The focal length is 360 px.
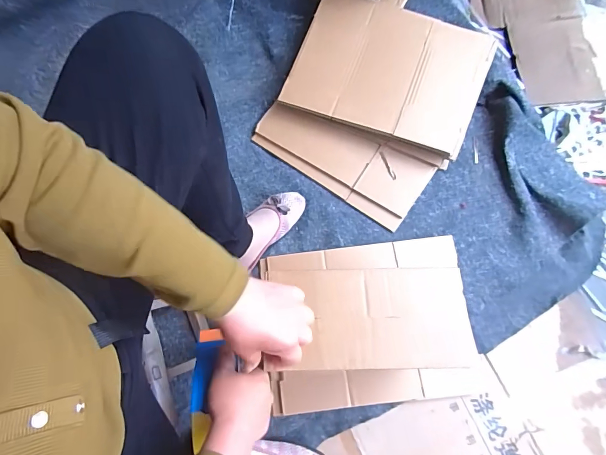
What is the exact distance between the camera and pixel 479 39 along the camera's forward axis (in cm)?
81.2

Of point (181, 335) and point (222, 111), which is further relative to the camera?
point (222, 111)

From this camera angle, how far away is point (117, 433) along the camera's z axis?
0.287 m

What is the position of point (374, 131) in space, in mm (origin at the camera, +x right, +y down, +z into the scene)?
(148, -199, 766)

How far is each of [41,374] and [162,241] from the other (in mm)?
133

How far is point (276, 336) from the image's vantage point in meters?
0.367

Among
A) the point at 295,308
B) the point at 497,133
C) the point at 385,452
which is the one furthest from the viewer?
the point at 497,133

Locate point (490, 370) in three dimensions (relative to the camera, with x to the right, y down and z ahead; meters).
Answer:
(0.360, 0.279, 0.691)

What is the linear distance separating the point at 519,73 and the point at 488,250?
48.7 centimetres

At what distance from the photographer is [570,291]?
737 mm

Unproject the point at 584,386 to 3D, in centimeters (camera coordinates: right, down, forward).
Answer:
(54.2, 30.9, 69.8)

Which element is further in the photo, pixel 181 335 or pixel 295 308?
pixel 181 335

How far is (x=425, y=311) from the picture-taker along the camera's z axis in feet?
1.529

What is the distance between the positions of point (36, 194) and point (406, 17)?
836 millimetres

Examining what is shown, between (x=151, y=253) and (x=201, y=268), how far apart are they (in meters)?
0.045

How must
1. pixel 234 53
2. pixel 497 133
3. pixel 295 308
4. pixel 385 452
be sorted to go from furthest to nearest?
pixel 234 53
pixel 497 133
pixel 385 452
pixel 295 308

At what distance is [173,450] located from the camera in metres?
0.410

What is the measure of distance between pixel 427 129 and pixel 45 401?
29.15 inches

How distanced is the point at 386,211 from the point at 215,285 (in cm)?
52.6

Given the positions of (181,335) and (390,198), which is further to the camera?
(390,198)

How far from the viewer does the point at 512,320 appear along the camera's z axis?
0.724 metres

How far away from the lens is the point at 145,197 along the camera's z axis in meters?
0.320

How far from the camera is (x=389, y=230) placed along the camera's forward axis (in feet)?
2.531
